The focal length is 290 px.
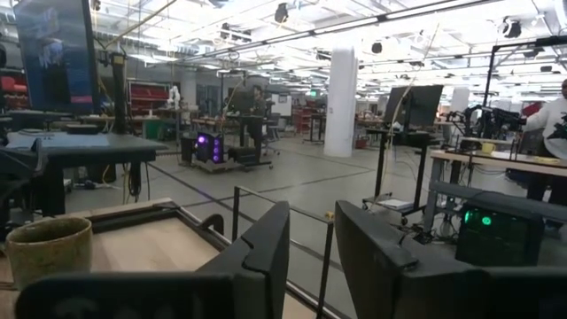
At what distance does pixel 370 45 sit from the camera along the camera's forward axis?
5628mm

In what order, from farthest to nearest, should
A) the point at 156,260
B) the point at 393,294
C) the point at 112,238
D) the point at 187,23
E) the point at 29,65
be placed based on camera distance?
1. the point at 187,23
2. the point at 29,65
3. the point at 112,238
4. the point at 156,260
5. the point at 393,294

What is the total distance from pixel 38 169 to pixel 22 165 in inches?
0.82

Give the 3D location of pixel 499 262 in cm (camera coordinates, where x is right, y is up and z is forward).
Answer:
(167.3, -79.1, 222.0)

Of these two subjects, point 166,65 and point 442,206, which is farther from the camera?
point 166,65

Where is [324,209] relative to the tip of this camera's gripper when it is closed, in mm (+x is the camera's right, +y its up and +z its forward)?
(446, -531, 3165)

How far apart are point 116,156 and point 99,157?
55mm

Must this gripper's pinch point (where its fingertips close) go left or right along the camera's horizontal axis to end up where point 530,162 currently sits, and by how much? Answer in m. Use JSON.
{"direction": "right", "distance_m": 1.921}

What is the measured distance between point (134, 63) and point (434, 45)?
18.911 ft

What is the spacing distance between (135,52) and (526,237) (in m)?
6.299

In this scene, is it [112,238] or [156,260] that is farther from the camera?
[112,238]

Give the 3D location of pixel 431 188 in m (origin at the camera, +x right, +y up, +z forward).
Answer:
(1.398, -0.260, 2.736)

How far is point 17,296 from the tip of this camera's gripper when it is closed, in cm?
57.9

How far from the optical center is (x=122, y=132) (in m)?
1.428

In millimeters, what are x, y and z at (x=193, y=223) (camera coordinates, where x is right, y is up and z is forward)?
(-231, -159, 731)

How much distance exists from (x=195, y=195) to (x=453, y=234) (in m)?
2.854

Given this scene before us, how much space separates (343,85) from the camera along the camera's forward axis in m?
5.452

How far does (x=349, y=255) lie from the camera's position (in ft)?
0.290

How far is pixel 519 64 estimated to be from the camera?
4.513m

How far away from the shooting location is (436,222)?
2.904 m

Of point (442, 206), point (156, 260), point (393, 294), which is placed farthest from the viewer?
point (442, 206)

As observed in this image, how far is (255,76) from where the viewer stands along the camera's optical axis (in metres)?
6.014

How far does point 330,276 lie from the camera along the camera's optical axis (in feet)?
6.911

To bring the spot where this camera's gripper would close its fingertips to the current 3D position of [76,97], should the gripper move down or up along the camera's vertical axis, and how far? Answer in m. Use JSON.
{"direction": "up", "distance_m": 0.218}

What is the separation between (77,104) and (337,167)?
4671 mm

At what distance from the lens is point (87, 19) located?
32.48 inches

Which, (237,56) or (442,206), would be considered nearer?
(442,206)
